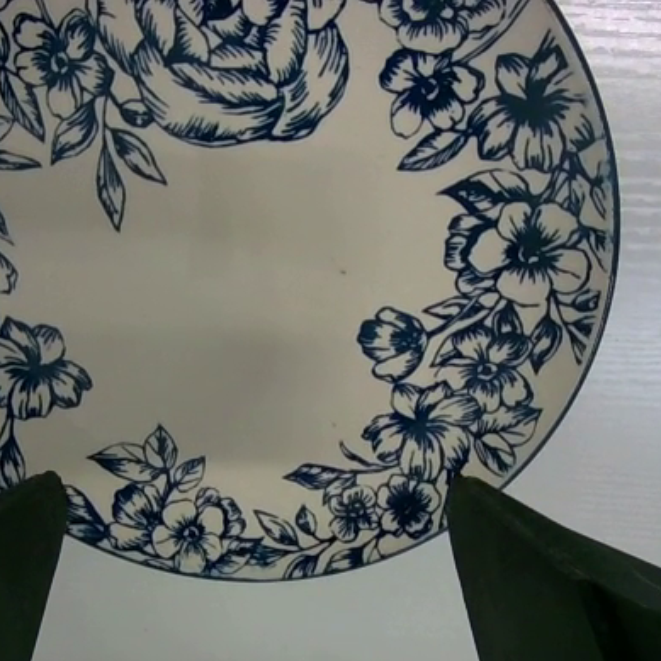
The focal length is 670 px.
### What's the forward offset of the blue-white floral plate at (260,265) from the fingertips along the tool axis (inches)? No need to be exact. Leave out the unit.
3

